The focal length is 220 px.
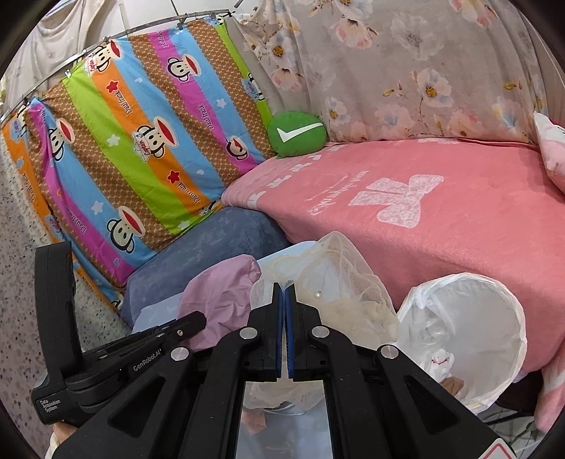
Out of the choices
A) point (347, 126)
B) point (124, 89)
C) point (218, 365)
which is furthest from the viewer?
point (347, 126)

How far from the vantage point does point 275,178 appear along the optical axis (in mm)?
1015

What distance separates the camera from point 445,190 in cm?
45.1

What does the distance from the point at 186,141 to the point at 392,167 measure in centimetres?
93.1

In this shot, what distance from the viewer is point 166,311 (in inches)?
22.57

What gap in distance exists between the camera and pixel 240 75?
3.316ft

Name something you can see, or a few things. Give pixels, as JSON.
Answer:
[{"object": "mesh bag", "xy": [339, 282]}]

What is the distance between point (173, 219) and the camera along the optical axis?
39.64 inches

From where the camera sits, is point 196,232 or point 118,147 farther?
point 196,232

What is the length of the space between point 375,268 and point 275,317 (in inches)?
18.37

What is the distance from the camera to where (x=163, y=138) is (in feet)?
2.793

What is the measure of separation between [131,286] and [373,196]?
3.413ft

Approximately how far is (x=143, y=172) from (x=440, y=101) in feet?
4.368

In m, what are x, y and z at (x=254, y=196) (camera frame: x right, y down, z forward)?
(-0.128, -0.177, 0.938)

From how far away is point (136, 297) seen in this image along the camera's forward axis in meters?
0.711

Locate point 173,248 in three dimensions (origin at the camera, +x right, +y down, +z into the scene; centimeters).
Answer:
(-55.1, 5.5, 99.3)

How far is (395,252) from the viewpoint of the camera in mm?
426

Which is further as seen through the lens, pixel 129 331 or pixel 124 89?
pixel 129 331
